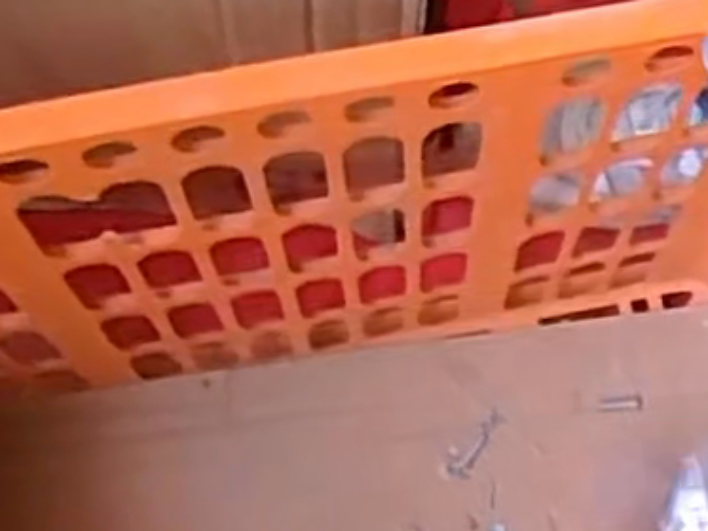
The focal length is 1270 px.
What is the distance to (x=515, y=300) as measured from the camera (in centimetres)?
64.8

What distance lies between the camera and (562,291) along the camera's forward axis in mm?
652

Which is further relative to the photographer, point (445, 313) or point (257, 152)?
point (445, 313)

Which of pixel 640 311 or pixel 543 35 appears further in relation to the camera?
pixel 640 311

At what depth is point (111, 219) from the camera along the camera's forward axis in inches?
18.64

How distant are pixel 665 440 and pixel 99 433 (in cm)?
28.1

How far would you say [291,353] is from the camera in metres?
0.65

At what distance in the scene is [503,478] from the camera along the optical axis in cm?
62.6

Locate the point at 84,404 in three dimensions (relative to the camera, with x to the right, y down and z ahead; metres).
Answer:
(-0.133, 0.070, 0.639)

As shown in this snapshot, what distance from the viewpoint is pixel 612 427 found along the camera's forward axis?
62.9 cm

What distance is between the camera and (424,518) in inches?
24.59

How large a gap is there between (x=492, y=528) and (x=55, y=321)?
23.4 centimetres

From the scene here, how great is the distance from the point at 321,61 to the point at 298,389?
27.3cm

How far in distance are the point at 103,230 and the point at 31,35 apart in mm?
77

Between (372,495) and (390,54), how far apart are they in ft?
0.95

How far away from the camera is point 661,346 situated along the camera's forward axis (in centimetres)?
64.4

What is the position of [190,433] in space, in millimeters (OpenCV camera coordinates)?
(-81, 84, 640)

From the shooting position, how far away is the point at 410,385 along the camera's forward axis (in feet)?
2.10

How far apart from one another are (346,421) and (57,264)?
0.676 feet

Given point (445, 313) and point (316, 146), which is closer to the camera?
point (316, 146)

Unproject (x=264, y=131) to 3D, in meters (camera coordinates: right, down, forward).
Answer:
(-0.028, -0.043, 0.414)
